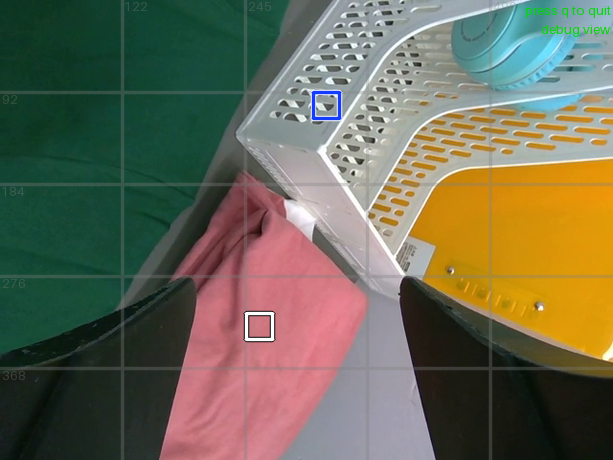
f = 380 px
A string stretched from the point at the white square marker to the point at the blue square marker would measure 17 cm.
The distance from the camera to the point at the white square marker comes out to 30 cm.
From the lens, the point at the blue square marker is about 26 cm away.
